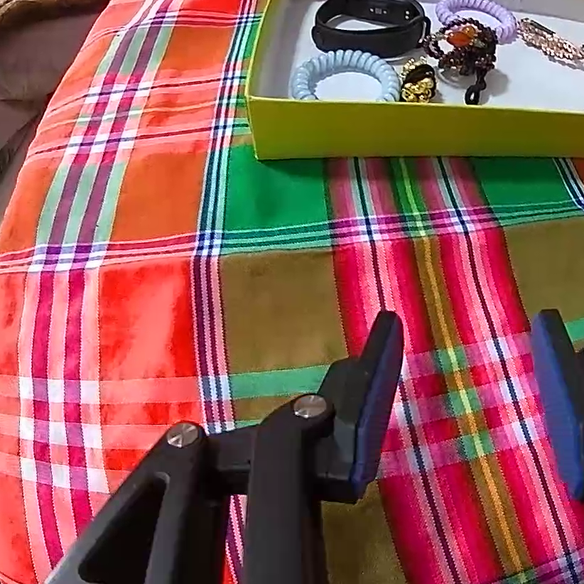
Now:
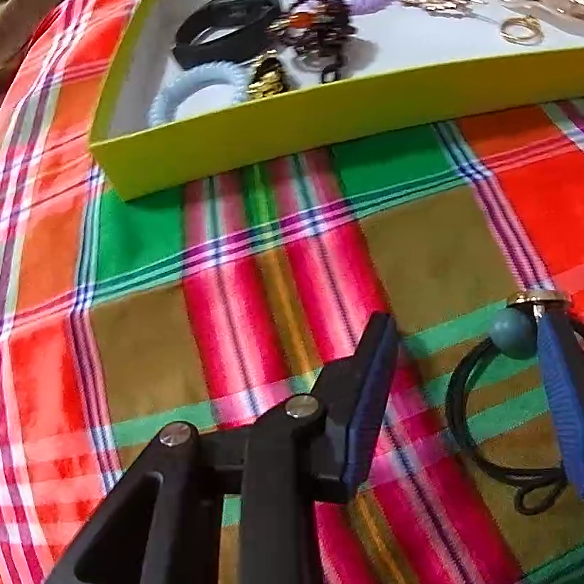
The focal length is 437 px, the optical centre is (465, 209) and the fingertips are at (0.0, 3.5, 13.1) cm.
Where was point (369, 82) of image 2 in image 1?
[514, 112]
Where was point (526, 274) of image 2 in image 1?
out of view
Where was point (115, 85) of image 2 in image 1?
[264, 47]
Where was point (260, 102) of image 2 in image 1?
[420, 106]
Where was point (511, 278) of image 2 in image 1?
out of view
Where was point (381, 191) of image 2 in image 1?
[516, 207]
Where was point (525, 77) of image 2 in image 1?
out of view
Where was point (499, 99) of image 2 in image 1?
out of view
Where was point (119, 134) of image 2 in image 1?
[271, 96]
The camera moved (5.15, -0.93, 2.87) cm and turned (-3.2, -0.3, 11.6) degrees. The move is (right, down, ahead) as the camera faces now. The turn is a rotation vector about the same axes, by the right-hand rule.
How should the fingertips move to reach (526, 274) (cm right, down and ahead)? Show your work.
In image 1: out of view, so can't triangulate
Depth by eye ≈ 14.4 cm
Right of the camera = (x - centre x) * depth / focal length = (526 - 465) * 14.4 / 437 = 2.0 cm
Down from the camera = (y - centre y) * depth / focal length = (274 - 209) * 14.4 / 437 = 2.1 cm
Offset = (right, down, depth) - fingertips = (2.0, 2.1, 14.4) - (0.0, 3.5, 13.1) = (2.0, -1.4, 1.3) cm
Between the fingers? no
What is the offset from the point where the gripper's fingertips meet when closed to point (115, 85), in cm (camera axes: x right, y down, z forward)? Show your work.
In image 1: (264, 47)
Lens distortion: too large to triangulate
Depth by eye ≈ 14.5 cm
Right of the camera ≈ -15.9 cm
Down from the camera ≈ -5.6 cm
Offset = (right, down, depth) - fingertips = (-15.9, -5.6, 14.5) - (0.0, 3.5, 13.1) = (-15.9, -9.1, 1.4) cm
Between the fingers? no
